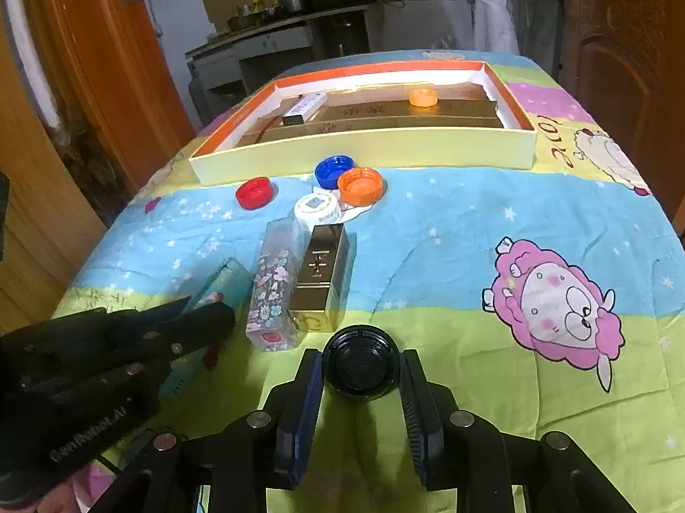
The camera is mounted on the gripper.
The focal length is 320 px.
Q1. Relative to the photo, should the orange cap at column 362, row 184 be pushed down or up so it arrives at the black round cap at column 362, row 359?
A1. Down

Q2. Is the orange cap at column 362, row 184 over 1.4 centimetres wide? True or false?
A2. True

Q3. In this wrist-camera image, is the orange cap at column 362, row 184 farther from the camera than the black round cap at column 362, row 359 or closer to it?
A3. Farther

